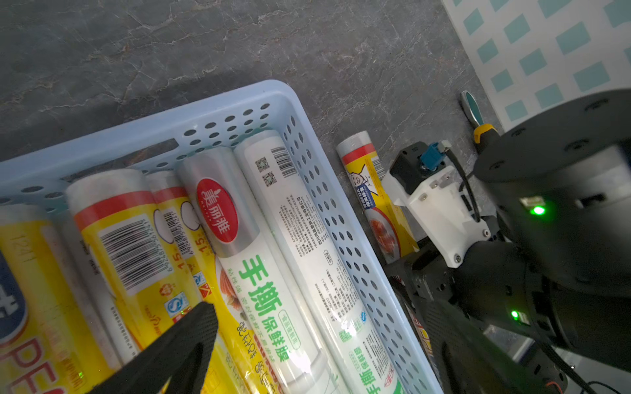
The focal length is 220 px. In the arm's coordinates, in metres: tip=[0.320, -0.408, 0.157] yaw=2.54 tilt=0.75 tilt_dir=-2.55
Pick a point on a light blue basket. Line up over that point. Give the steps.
Light blue basket: at (226, 117)
Spot straight below the gripper: (281, 282)
Gap right in the picture ≈ -0.048 m
Gap up in the picture ≈ 0.113 m
Picture right, in the arm's axes = (cos(yaw), sin(yaw)) = (cos(2.54), sin(2.54)) = (-0.824, 0.566)
Picture up, in the arm's axes = (-sin(yaw), cos(yaw)) = (-0.566, -0.824)
Move = gap right · picture right + gap up · picture up = -0.048 · (-0.824, 0.566) + 0.113 · (-0.566, -0.824) = (-0.024, -0.120) m
Target = tip + move = (0.320, -0.408) + (-0.024, -0.120) = (0.296, -0.528) m
Distance to move = √((-0.024)² + (-0.120)²) = 0.122 m
Lined up before moving (within 0.02 m)? 0.122 ≥ 0.02, so no
